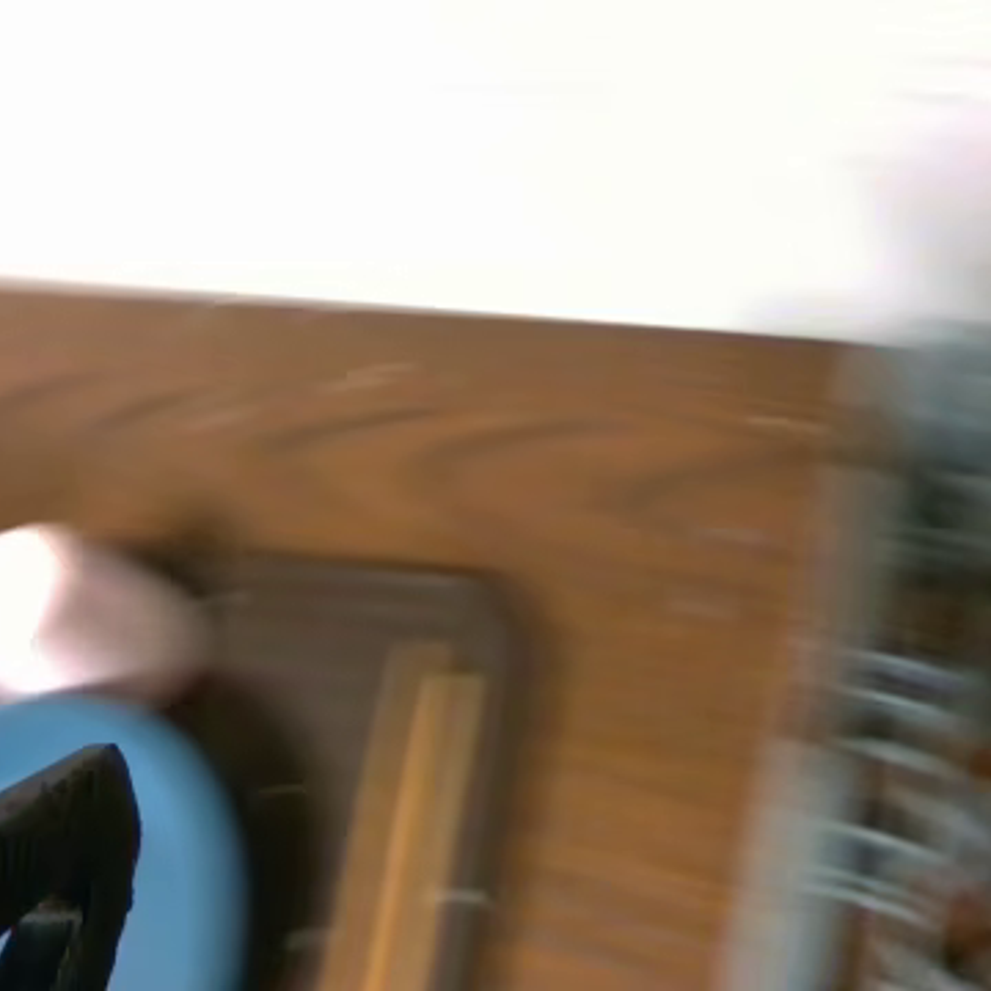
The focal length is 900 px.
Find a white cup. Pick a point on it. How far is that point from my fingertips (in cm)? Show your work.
Where the fingertips would meet: at (601, 820), depth ≈ 9.5 cm
White cup: at (39, 617), depth ≈ 35.5 cm
Forward = object depth - fingertip depth = 35.5 - 9.5 = 26.0 cm
Right of the fingertips ≈ -22.5 cm
Down from the fingertips ≈ 1.6 cm
Distance = √(forward² + right² + down²) = √(26.0² + (-22.5)² + 1.6²) = 34.4 cm
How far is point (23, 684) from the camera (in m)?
0.363
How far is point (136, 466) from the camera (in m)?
0.495
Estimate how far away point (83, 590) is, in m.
0.378
